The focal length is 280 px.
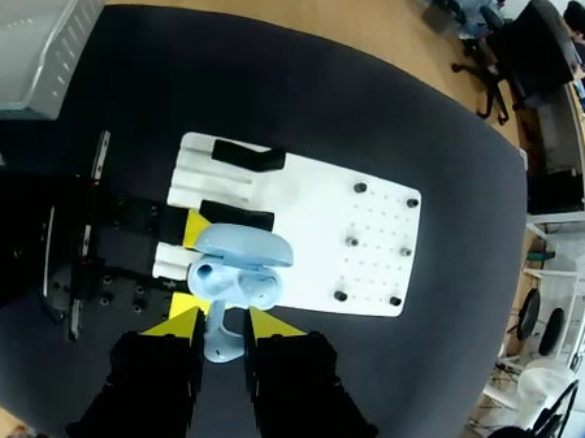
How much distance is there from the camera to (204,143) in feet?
0.867

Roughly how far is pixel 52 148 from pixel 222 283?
27.4 cm

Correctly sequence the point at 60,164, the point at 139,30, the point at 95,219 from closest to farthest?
the point at 95,219, the point at 60,164, the point at 139,30

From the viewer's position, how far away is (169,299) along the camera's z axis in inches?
5.37

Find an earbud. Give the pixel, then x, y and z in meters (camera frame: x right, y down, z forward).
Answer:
[217, 341], at (-0.027, 0.048, 0.097)

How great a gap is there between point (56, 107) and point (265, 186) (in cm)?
26.7

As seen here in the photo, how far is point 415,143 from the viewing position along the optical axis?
0.343m

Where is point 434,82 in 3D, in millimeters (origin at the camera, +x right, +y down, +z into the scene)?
(880, -769, 1321)

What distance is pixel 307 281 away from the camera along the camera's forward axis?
0.288 m

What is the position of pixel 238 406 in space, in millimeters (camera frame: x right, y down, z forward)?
(-52, 224, 269)

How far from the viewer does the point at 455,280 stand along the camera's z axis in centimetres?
35.7

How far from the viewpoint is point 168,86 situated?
26.0 cm

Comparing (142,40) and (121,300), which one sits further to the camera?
(142,40)

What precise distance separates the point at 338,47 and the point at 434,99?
17.2cm

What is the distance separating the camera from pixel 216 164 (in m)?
0.266

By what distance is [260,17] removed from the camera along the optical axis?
3.505 feet

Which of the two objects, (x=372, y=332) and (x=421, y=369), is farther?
(x=421, y=369)

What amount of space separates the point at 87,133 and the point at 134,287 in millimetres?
218
